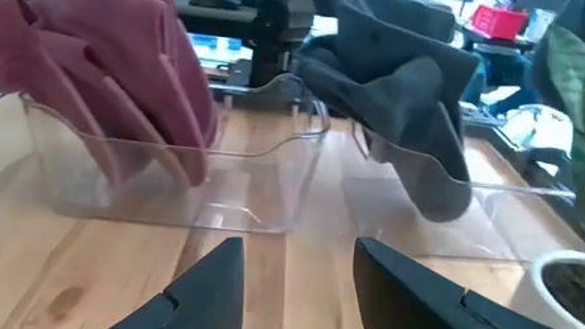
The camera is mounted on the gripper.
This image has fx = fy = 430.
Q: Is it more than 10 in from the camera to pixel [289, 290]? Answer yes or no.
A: yes
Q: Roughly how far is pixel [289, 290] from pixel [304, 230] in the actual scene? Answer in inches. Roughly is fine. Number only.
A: 3
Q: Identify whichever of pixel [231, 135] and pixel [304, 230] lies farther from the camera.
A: pixel [231, 135]
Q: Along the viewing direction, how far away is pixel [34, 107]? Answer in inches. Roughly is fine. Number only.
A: 13
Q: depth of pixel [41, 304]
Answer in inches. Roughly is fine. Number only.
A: 11
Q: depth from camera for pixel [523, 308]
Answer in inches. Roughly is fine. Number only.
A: 11
